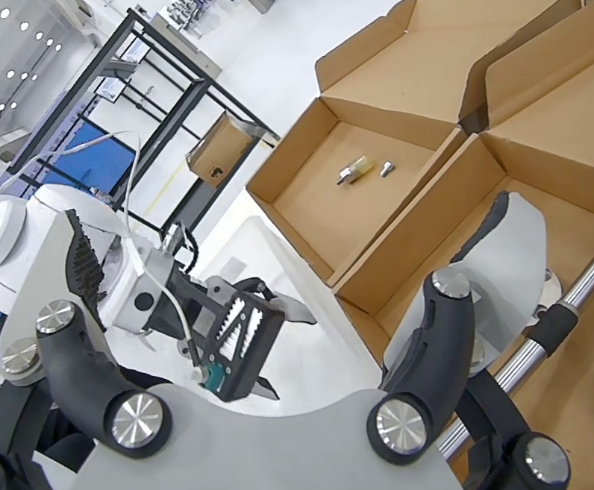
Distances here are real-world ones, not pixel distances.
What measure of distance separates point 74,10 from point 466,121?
5.57m

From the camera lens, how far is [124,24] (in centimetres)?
111.5

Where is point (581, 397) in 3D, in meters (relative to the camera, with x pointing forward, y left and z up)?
(0.259, -0.192, -0.105)

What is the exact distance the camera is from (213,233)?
0.78 metres

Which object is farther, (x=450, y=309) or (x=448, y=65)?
(x=448, y=65)

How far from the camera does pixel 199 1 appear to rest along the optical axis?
398.1 cm

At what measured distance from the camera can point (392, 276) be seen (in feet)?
1.26

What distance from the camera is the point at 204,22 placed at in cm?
414.8

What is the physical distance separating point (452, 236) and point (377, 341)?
0.13 m

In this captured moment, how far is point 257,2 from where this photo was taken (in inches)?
153.66

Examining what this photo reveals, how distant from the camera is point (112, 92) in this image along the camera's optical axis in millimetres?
2897

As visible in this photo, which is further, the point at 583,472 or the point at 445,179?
the point at 445,179

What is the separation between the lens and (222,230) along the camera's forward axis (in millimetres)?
759

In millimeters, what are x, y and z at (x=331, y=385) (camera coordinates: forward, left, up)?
(409, -32, -142)

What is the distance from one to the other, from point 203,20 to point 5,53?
8.520ft

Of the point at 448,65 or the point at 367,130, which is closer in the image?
the point at 448,65

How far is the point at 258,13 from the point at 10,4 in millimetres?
3152
